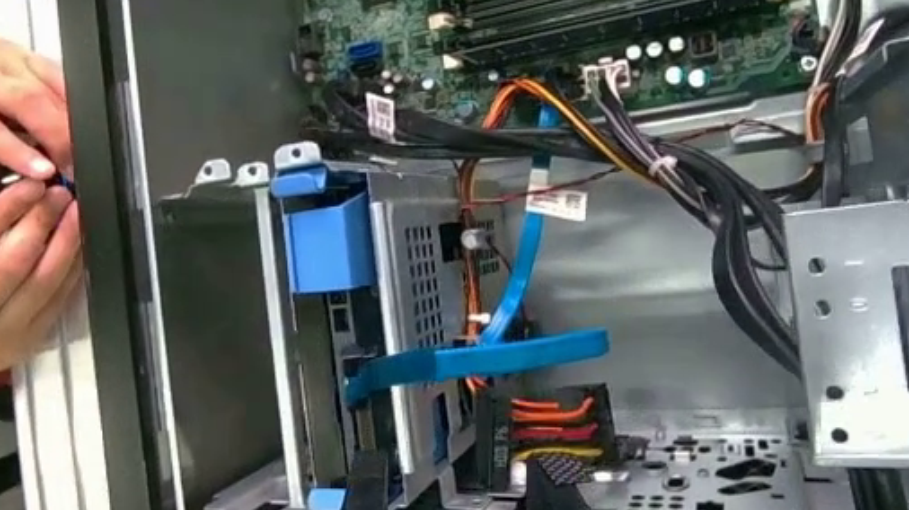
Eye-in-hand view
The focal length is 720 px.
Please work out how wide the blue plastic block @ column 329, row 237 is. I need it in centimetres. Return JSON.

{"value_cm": 2.7}

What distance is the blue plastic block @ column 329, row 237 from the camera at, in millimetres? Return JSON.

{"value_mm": 227}

